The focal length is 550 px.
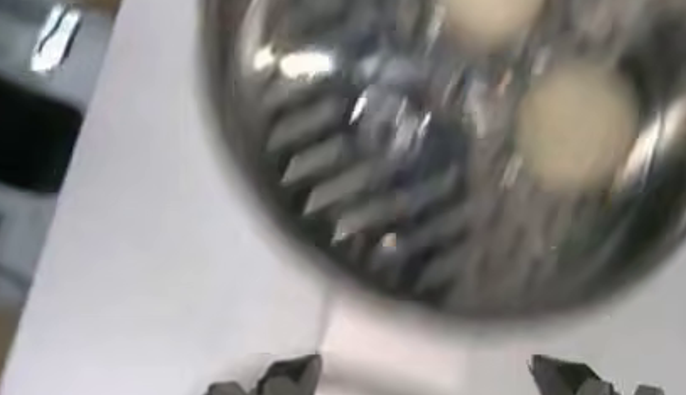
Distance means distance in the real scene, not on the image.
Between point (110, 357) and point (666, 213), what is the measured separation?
42.7 cm

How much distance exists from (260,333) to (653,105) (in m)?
0.34

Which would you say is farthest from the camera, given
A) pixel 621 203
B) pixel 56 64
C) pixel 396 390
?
pixel 56 64

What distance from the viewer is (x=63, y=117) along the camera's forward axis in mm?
997

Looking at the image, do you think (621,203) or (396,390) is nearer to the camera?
(621,203)

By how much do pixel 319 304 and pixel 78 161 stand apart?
0.24 metres

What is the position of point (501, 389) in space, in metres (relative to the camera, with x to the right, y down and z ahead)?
(0.139, 0.167, 0.462)

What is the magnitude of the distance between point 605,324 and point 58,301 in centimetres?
47.1

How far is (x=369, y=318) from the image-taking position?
1.544 ft

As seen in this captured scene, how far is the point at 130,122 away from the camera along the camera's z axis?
1.638ft

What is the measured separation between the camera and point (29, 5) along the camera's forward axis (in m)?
1.11

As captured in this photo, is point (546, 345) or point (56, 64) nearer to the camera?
point (546, 345)

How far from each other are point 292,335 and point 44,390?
0.20 m

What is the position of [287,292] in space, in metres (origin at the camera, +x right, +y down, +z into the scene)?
(-0.046, 0.082, 0.474)

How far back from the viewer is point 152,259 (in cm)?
47.9

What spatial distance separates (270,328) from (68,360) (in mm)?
164

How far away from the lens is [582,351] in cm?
46.6

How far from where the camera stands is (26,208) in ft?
3.29

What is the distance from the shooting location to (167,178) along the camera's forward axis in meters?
0.49

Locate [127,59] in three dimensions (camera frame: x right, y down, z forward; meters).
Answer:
(-0.185, -0.118, 0.509)

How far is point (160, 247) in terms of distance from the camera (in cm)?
48.0

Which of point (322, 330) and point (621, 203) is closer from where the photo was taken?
point (621, 203)

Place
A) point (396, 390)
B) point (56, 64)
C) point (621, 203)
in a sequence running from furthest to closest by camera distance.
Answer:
point (56, 64) → point (396, 390) → point (621, 203)
